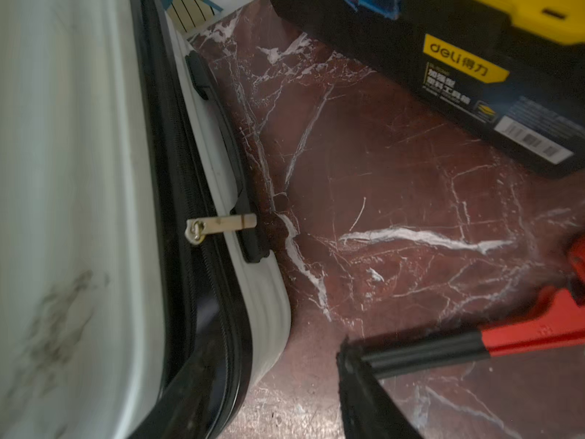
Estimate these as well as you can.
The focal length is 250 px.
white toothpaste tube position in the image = Not in the image
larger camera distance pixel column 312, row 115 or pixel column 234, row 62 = Pixel column 234, row 62
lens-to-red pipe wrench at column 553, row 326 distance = 18.2 centimeters
